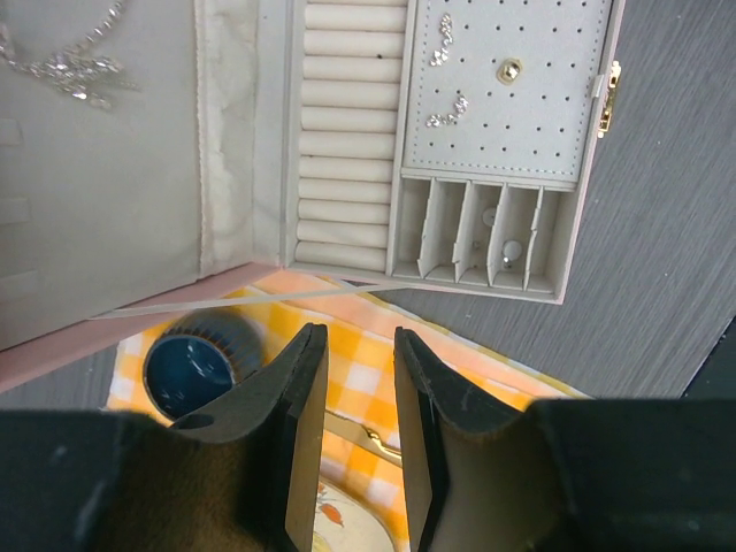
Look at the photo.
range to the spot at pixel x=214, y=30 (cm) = 21
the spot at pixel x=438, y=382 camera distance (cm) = 9
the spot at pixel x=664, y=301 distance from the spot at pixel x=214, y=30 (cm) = 34
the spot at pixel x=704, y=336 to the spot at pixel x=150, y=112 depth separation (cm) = 14
